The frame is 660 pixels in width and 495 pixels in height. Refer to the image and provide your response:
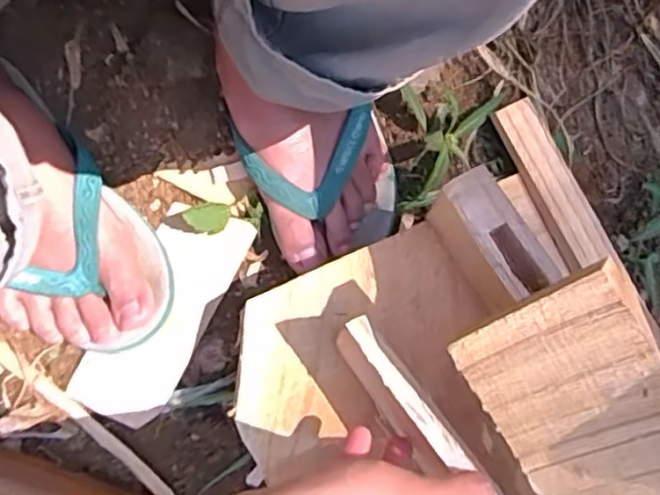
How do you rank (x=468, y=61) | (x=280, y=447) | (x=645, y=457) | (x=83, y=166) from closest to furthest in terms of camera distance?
(x=645, y=457) → (x=280, y=447) → (x=83, y=166) → (x=468, y=61)

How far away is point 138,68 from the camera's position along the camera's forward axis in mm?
519

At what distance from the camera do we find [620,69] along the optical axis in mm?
537

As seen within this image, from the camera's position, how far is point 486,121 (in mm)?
533

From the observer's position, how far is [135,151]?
1.732 ft

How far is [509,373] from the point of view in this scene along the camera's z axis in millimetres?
305

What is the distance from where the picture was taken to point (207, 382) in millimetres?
492

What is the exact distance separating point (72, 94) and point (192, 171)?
0.113 metres

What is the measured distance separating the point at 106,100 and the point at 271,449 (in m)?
0.294

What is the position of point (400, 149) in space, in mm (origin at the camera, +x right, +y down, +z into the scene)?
(56, -79, 530)

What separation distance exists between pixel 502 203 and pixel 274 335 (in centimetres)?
15.9

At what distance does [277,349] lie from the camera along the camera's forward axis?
1.382ft

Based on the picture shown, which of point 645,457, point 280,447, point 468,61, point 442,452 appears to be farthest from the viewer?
point 468,61

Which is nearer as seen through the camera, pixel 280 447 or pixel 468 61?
pixel 280 447

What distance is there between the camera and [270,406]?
41.1cm

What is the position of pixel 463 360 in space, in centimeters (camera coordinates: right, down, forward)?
(6.1, 5.1, 31.4)

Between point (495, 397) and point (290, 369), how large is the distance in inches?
5.68

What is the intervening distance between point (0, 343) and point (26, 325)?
0.029 meters

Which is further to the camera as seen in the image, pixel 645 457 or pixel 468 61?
pixel 468 61

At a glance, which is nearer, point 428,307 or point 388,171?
point 428,307

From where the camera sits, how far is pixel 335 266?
437mm

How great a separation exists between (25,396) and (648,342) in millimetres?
400

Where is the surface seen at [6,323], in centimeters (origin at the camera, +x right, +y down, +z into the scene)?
(-22.9, 5.2, 49.4)
